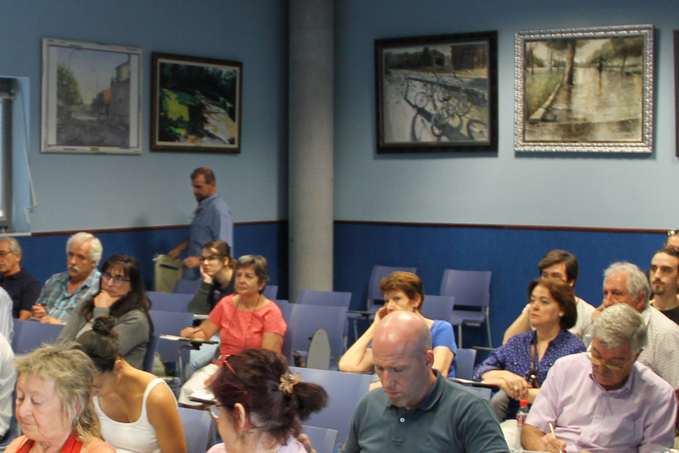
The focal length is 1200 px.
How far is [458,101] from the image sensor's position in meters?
11.8

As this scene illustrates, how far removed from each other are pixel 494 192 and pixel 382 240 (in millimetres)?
1257

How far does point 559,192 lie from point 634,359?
693cm

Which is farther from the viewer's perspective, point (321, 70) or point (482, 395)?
point (321, 70)

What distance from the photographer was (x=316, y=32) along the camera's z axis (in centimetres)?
1202

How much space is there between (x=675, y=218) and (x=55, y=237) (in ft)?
17.6

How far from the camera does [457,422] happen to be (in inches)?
142

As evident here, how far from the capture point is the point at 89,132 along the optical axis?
1023 cm

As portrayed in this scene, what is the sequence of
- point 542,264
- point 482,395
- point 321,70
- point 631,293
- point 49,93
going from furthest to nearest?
point 321,70
point 49,93
point 542,264
point 631,293
point 482,395

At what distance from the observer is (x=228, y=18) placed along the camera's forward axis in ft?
38.5

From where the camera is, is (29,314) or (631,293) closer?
(631,293)

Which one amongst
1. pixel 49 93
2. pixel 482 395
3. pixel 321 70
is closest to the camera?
pixel 482 395

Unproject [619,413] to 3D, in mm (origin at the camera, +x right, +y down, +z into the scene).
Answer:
(1018, 689, 4610)

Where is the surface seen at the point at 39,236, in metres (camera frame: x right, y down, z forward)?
(-2.49, 0.08, 9.77)

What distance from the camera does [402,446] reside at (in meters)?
3.65

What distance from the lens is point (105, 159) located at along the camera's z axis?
10.4 metres

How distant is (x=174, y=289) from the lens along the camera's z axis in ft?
33.9

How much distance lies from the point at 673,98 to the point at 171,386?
6.10 m

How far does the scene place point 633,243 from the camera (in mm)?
11096

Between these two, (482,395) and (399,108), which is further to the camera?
(399,108)

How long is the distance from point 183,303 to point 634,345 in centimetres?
438

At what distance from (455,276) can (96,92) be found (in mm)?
3596

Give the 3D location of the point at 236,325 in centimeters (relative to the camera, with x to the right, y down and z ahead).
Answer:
(-56, 53, 647)
